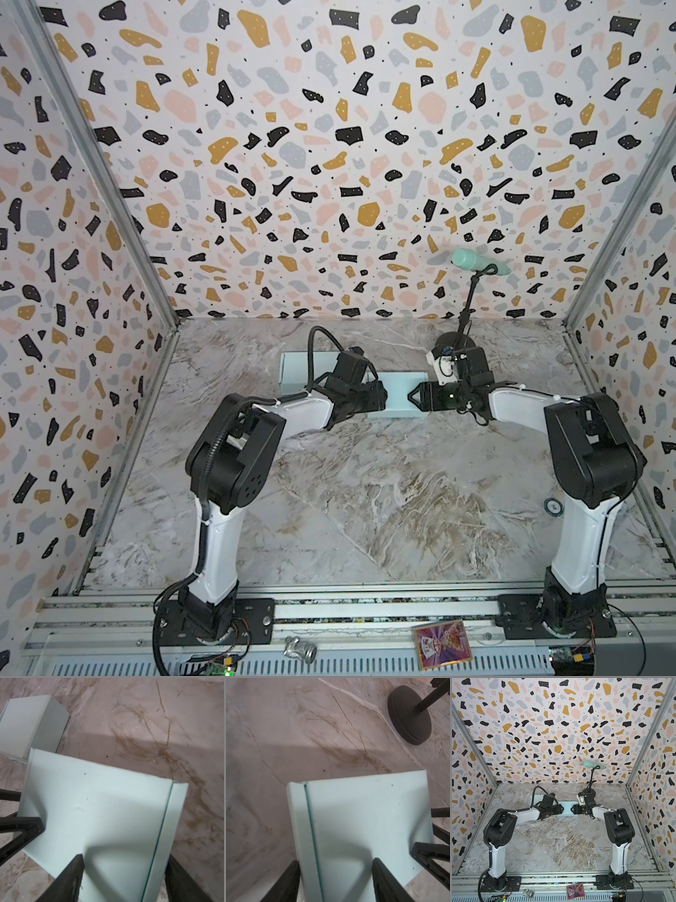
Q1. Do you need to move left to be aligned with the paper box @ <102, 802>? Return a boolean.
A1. True

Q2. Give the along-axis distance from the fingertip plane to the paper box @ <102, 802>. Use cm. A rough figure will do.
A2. 2

